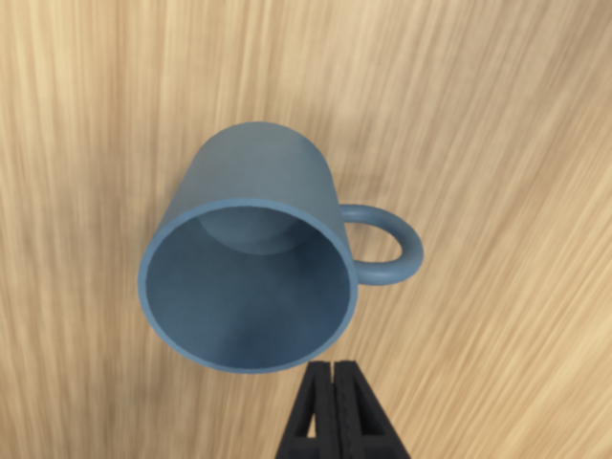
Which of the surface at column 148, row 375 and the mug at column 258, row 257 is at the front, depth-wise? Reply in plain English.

Between the surface at column 148, row 375 and the mug at column 258, row 257, the one that comes first in depth is the mug at column 258, row 257.

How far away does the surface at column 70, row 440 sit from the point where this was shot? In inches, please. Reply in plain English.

Looking through the camera, the surface at column 70, row 440 is about 13.6 inches away.

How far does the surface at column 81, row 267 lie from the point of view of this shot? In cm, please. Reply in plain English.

The distance between the lens and the surface at column 81, row 267 is 26.7 centimeters.

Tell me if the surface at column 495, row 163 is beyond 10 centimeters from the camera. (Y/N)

Y

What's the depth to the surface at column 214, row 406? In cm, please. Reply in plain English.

From the viewpoint of this photo, the surface at column 214, row 406 is 33.4 centimeters away.

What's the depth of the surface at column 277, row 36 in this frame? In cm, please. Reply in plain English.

The z-distance from the camera to the surface at column 277, row 36 is 20.8 centimeters.

